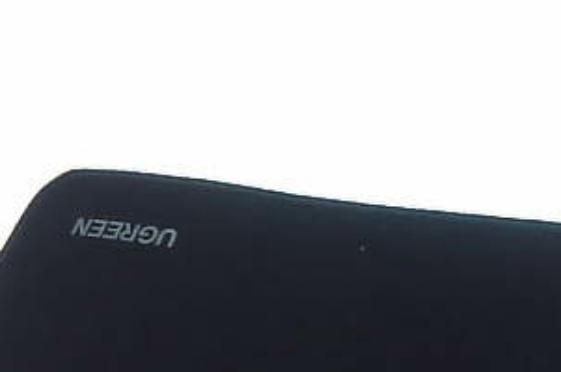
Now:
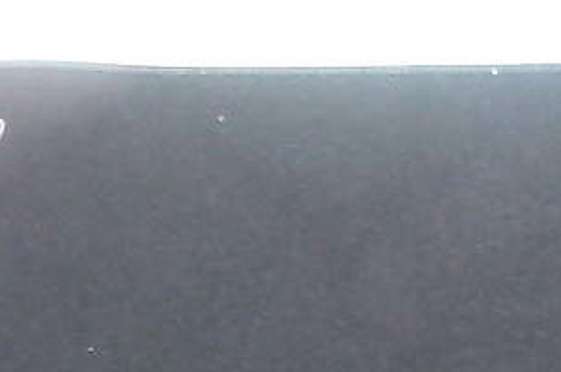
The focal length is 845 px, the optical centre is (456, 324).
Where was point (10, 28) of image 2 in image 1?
[173, 145]
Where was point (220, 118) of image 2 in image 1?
[361, 247]
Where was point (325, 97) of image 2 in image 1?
[445, 237]
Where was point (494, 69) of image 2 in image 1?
out of view
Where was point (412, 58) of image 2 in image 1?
[521, 211]
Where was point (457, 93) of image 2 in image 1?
[559, 246]
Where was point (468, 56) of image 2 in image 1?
out of view
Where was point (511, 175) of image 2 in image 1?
out of view
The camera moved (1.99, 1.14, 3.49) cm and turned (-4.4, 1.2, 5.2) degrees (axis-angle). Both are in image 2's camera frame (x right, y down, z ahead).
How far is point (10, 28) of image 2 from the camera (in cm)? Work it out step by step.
Same point in image 1: (173, 145)
Lens distortion: small
Corrected for the turn = (173, 145) rotated by (4.4, -1.2, -5.2) degrees = (129, 103)
Disparity in x = 129 - 10 = 119 px
Pixels from centre = 129 - 456 = -327 px
Depth = (focal length × move right - pixels from centre × move ahead) / disparity = (845 × 1.99 - (-327) × 3.49) / 119 = (1681.55 - (-1141.23)) / 119 = 2822.78 / 119 = 23.7 cm
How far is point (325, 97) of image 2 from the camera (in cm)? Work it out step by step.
Same point in image 1: (445, 237)
Lens distortion: small
Corrected for the turn = (445, 237) rotated by (4.4, -1.2, -5.2) degrees = (416, 173)
Disparity in x = 416 - 325 = 91 px
Pixels from centre = 416 - 456 = -40 px
Depth = (focal length × move right - pixels from centre × move ahead) / disparity = (845 × 1.99 - (-40) × 3.49) / 91 = (1681.55 - (-139.6)) / 91 = 1821.15 / 91 = 20.0 cm
